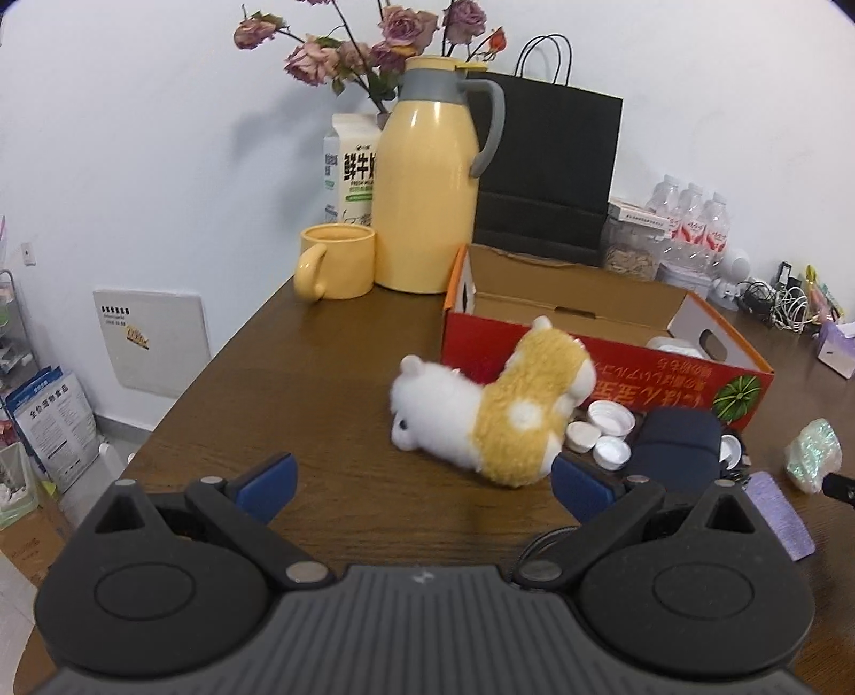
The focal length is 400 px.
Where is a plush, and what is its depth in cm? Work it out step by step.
Pixel: (497, 412)
Edges: (403, 358), (570, 417)
Apparent size = √((570 − 403)² + (417 − 358)²) = 177 px
Actual size ≈ 11.3 cm
Depth = focal length × actual size ÷ apparent size = 400 × 11.3 ÷ 177 = 25.5 cm
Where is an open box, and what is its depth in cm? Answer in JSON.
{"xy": [599, 348], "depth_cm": 29.1}
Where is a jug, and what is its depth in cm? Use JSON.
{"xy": [428, 177], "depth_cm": 44.6}
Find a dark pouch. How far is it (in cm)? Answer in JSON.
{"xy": [679, 444], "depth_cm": 24.3}
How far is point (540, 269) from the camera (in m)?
0.493
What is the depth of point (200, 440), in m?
0.258
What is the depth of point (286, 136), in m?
0.651
